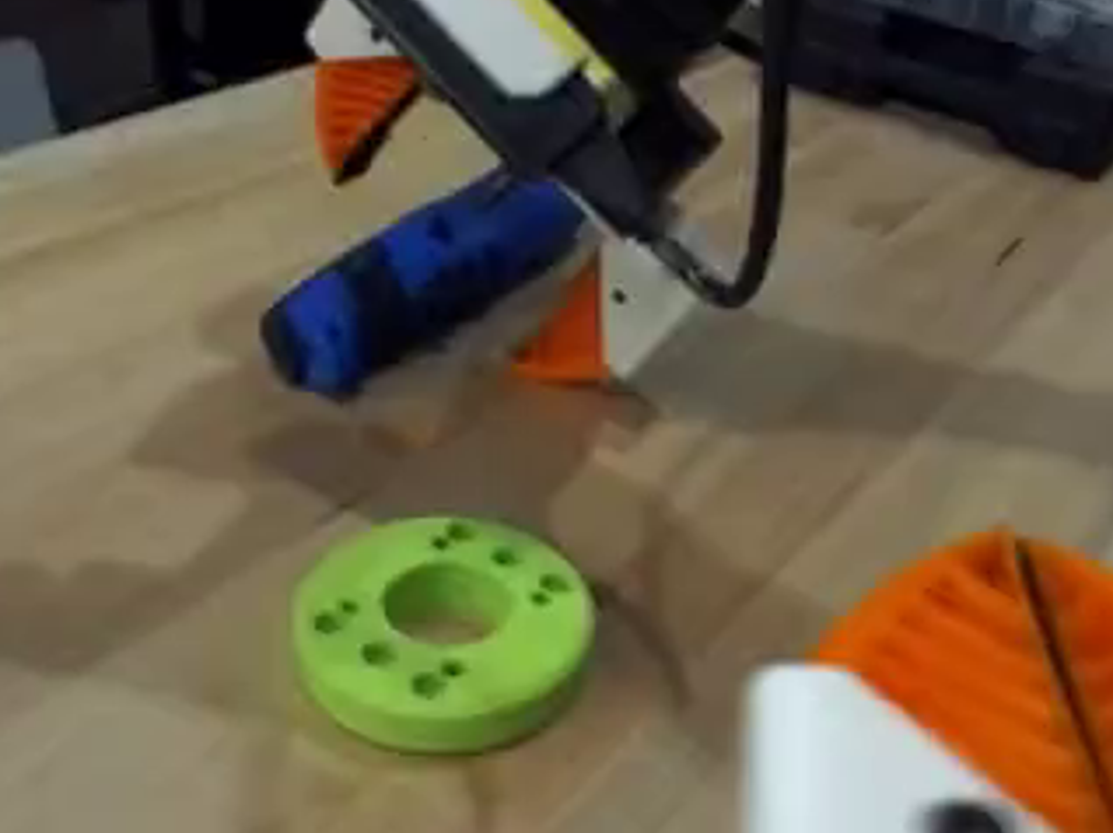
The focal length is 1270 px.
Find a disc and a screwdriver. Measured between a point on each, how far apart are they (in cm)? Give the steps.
Disc: at (446, 621), depth ≈ 39.9 cm
Screwdriver: at (411, 274), depth ≈ 51.7 cm
Difference in the image plane ≈ 13.7 cm
Depth difference = 51.7 - 39.9 = 11.8 cm
Distance = sqrt(difference in the image plane^2 + depth difference^2) = sqrt(13.7^2 + 11.8^2) = 18.1 cm
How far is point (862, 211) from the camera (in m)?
0.709
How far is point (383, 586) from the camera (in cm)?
38.6
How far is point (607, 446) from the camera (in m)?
0.494
